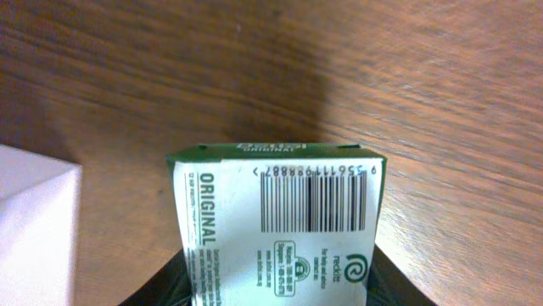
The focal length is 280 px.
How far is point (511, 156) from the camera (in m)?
0.108
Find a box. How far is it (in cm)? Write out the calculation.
Position in the image: (277, 201)
Endpoints: (180, 225), (376, 223)
Size in pixels = √((376 - 180)² + (225 - 223)²) = 196 px
True size ≈ 4.8 cm
Distance from the camera = focal length × true size / size in pixels = 280 × 4.8 / 196 = 6.9 cm
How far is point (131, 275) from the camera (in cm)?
12.9
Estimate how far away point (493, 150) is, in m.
0.107
